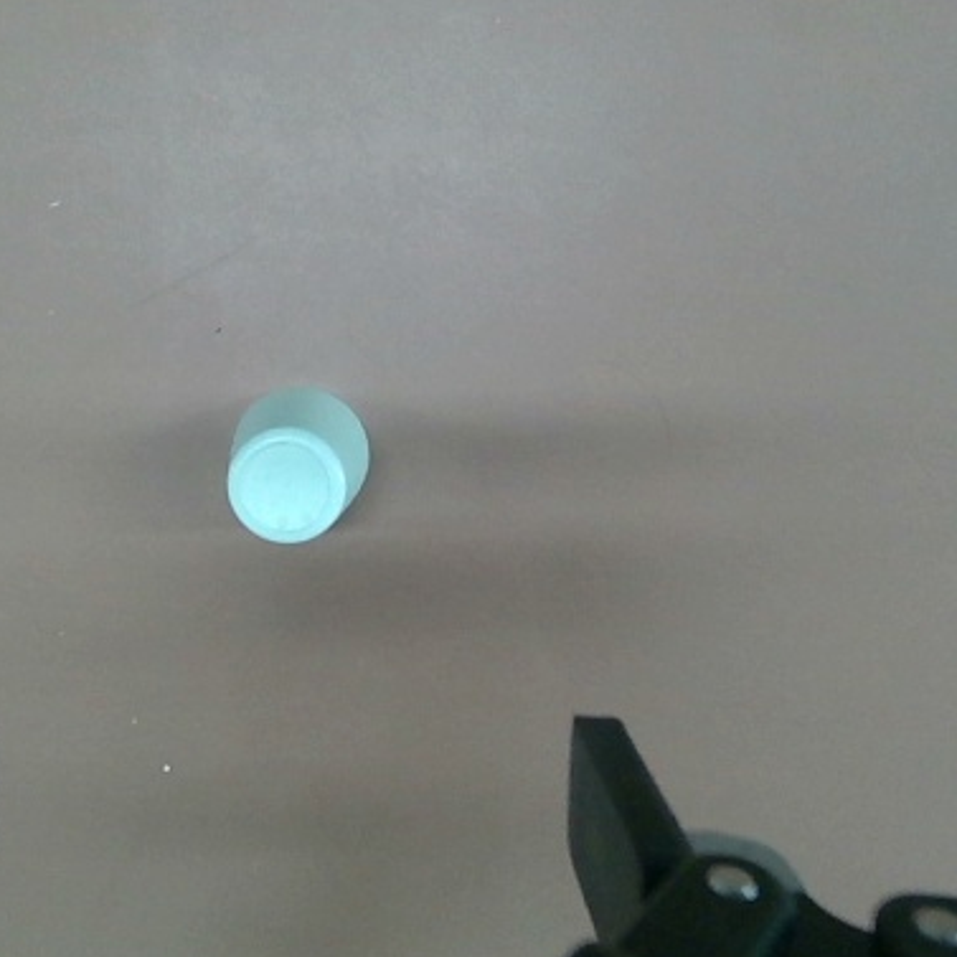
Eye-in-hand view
Q1. How far forward is the light blue cup at (295, 473), measured from the fingertips along where the gripper points? In centimeters, please. Number only.
A1. 29.7

